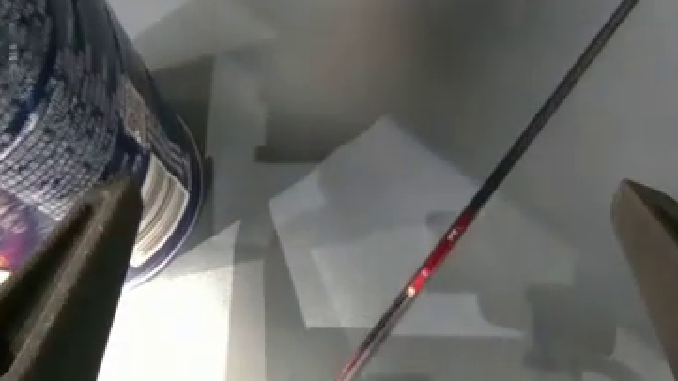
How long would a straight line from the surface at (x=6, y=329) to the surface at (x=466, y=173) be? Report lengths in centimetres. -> about 15.2 centimetres
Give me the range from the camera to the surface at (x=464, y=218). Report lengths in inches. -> about 7.9 inches
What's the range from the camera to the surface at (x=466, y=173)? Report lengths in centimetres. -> about 20.7 centimetres
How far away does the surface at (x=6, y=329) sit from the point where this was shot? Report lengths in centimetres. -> about 8.7 centimetres
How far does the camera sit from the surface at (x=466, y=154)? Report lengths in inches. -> about 8.2 inches
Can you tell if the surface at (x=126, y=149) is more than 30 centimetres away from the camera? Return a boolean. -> false
